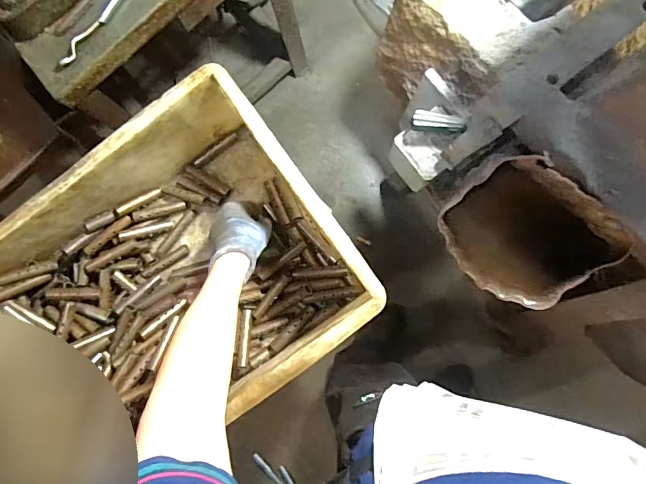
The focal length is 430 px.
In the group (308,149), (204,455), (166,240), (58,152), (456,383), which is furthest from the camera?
(308,149)

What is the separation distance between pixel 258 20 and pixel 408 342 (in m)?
1.016

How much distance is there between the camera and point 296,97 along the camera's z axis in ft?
4.369

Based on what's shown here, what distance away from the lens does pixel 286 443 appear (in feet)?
4.199

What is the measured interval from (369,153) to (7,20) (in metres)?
0.926

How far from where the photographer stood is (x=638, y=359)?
32.37 inches

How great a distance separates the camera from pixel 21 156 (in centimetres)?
101.6

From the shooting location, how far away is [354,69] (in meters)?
1.301

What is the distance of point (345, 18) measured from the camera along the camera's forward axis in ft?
4.394

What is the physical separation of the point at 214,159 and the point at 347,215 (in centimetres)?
69.8

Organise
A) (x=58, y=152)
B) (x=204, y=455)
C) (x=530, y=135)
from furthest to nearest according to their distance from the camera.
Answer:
(x=58, y=152) > (x=530, y=135) > (x=204, y=455)

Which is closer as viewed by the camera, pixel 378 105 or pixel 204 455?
pixel 204 455

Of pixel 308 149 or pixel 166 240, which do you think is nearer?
pixel 166 240

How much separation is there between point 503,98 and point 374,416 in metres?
0.429

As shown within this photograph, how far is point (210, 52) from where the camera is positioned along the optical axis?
1350mm

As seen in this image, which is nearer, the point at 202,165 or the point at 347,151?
the point at 202,165

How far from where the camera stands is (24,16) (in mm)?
683

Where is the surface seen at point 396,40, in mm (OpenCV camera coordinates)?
(130, -364, 784)

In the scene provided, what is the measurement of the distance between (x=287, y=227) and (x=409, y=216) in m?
0.701

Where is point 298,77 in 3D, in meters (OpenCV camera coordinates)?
(-0.079, -0.510, 1.321)

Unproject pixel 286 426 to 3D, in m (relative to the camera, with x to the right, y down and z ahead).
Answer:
(-0.114, 0.550, 1.287)

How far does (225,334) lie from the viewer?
1.407ft

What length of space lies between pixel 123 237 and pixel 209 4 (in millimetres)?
492
